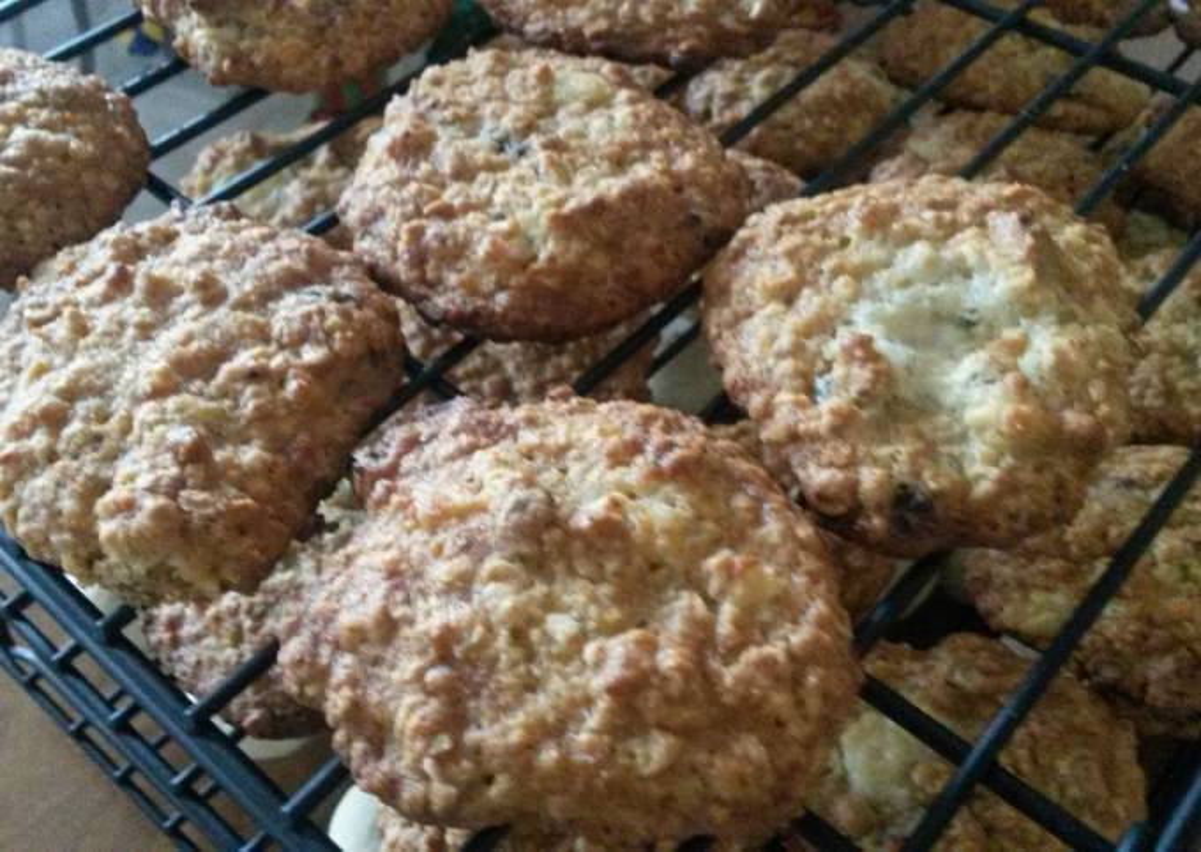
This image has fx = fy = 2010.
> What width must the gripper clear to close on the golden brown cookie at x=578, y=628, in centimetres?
Approximately 7 cm
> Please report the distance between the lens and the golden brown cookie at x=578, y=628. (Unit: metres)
Approximately 0.25 m
